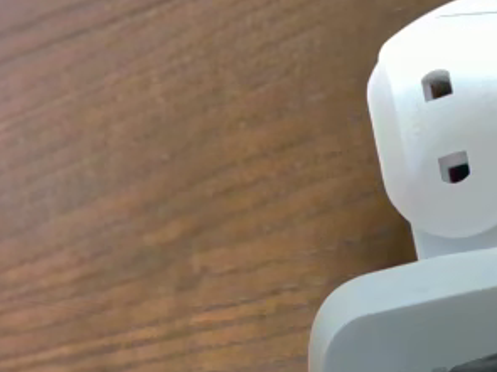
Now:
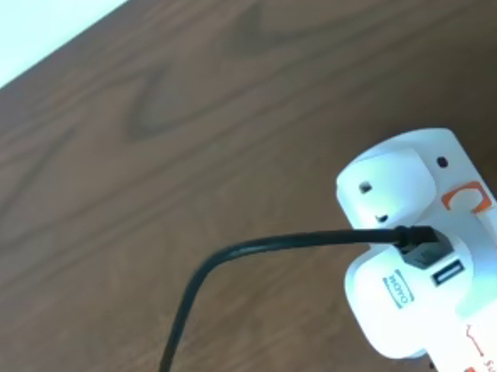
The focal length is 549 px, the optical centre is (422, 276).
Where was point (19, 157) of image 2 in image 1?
out of view
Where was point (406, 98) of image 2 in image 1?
out of view
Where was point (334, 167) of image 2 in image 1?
[395, 20]
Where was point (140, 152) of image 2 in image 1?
out of view
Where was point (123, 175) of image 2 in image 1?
out of view
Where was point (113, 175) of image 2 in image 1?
out of view
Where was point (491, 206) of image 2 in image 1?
out of view
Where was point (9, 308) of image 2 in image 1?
out of view
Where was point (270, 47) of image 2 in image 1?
out of view
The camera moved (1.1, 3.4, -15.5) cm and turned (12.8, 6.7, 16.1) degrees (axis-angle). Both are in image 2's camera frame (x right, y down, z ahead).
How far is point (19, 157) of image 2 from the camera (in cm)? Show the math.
Same point in image 1: out of view, so can't triangulate
Depth by eye ≈ 36.9 cm
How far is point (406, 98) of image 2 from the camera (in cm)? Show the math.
Same point in image 1: out of view, so can't triangulate
Depth by eye ≈ 31.1 cm
